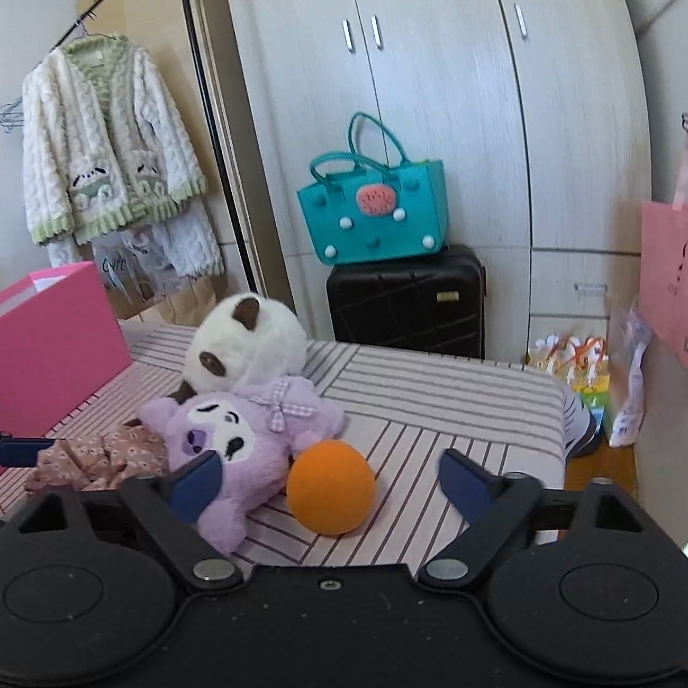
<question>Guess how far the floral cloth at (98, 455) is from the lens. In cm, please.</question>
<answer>approx. 19 cm</answer>
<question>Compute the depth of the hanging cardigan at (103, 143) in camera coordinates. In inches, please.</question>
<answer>approx. 33 in</answer>
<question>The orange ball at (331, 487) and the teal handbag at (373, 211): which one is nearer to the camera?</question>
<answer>the orange ball</answer>
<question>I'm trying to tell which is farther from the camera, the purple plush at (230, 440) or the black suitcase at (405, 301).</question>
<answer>the black suitcase</answer>
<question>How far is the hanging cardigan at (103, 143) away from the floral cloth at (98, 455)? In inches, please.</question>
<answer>approx. 42 in</answer>
